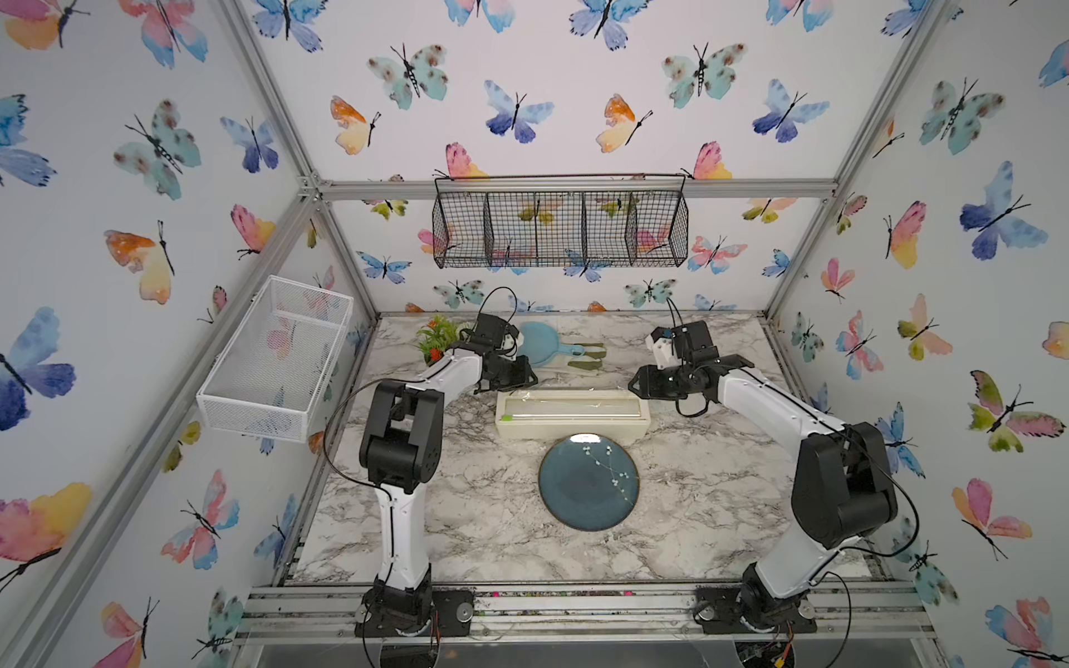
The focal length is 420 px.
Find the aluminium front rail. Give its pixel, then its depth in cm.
(897, 612), 76.2 cm
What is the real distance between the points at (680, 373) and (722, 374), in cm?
12.6
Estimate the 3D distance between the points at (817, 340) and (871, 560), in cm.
50.4
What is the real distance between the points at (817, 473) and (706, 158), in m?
0.73
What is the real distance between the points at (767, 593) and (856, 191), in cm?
85.4
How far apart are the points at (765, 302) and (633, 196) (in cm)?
57.2
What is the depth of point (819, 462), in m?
0.47
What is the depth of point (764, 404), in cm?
57.4
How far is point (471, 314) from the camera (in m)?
1.25
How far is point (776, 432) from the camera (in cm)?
55.9
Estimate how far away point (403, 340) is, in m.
1.17
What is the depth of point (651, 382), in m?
0.82
